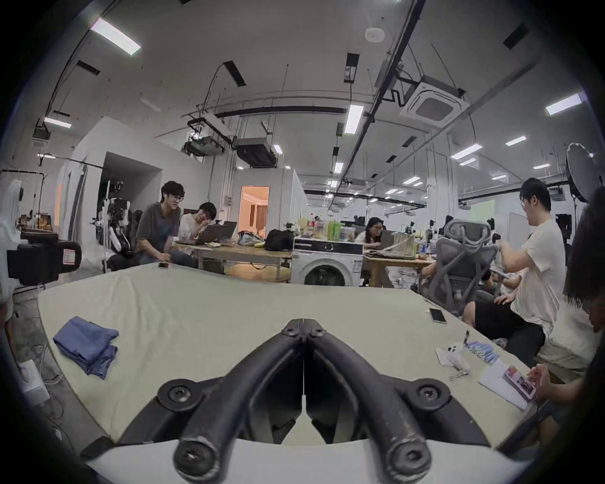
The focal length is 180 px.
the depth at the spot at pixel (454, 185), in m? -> 4.74 m.
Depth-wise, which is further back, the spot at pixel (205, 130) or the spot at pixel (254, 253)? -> The spot at pixel (205, 130).
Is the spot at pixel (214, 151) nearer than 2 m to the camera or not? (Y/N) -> N.
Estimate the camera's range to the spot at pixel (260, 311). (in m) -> 0.71 m.
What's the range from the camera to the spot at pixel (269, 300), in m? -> 0.84 m.
